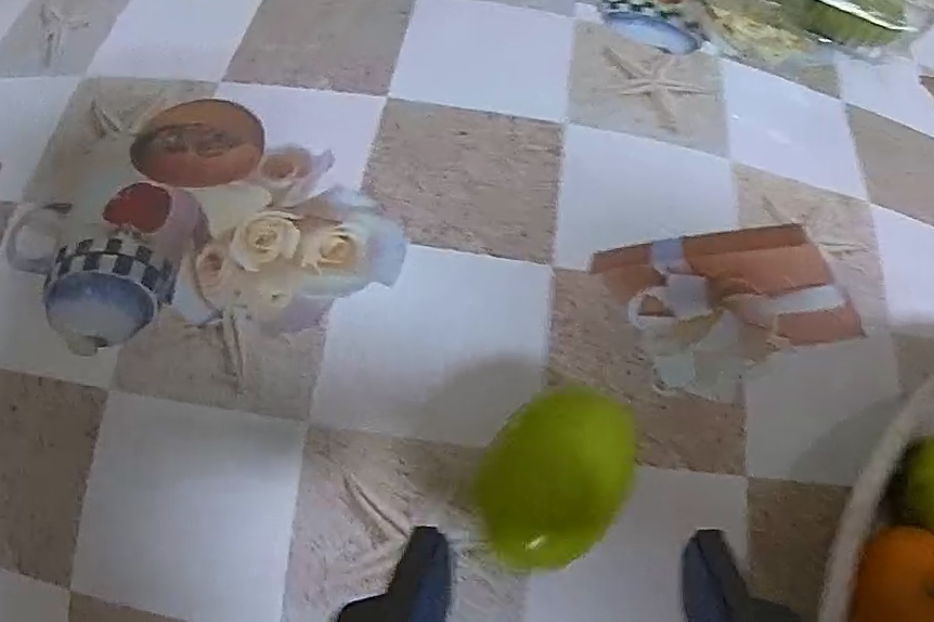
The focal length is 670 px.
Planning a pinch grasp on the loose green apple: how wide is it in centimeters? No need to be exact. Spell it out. four centimetres
